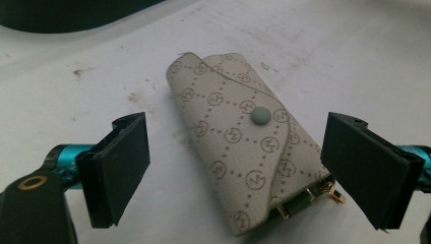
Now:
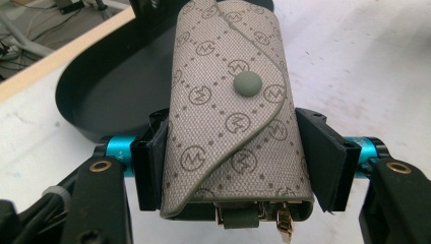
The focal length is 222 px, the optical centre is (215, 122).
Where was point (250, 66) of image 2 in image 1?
moved
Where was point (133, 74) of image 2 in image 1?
out of view
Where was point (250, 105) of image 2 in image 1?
moved
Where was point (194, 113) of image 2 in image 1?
moved
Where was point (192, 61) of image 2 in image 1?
moved
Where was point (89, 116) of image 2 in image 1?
[1, 0]
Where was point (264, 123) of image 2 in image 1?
moved
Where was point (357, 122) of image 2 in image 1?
[292, 46]
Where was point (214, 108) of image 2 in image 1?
moved
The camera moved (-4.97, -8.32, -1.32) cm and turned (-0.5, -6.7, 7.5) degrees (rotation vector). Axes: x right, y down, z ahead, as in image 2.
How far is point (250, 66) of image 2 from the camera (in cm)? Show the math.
In image 1: it moved, so can't triangulate
Depth ≈ 8.8 cm
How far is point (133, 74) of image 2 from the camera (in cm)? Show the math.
In image 1: out of view, so can't triangulate
Depth ≈ 27.3 cm
